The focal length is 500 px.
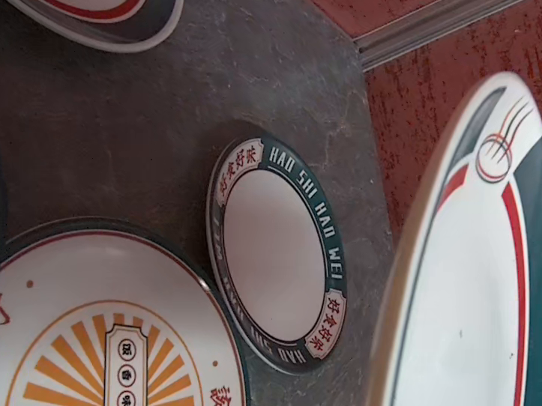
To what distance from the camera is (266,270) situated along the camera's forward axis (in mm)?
406

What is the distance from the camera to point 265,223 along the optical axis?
42.1cm

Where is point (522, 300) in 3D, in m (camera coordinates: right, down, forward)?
(0.099, 0.035, 0.182)

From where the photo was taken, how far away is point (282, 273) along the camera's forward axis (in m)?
0.423

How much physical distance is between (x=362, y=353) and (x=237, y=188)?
0.736 ft

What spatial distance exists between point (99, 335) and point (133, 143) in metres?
0.117

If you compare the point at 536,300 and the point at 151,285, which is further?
the point at 151,285

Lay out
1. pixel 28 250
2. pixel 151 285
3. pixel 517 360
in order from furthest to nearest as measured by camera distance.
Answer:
pixel 151 285 → pixel 28 250 → pixel 517 360

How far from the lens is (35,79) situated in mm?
299

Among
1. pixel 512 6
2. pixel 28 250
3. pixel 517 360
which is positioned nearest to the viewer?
pixel 517 360

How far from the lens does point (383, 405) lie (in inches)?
2.93

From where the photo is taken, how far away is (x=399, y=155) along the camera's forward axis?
73.5 cm

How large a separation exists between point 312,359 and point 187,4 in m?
0.277

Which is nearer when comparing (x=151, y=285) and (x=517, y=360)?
(x=517, y=360)

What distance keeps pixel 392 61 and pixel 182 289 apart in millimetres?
554

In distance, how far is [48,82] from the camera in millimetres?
304

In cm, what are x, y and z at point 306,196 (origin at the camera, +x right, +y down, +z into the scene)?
(3.5, -0.3, 47.2)

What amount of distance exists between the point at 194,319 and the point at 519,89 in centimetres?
23.9

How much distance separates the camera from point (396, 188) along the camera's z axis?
734mm

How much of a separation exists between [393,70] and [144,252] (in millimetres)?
559

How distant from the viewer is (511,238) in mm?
170

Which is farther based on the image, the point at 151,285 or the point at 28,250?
the point at 151,285

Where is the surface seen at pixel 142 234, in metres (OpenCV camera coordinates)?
(-0.069, 0.019, 0.303)
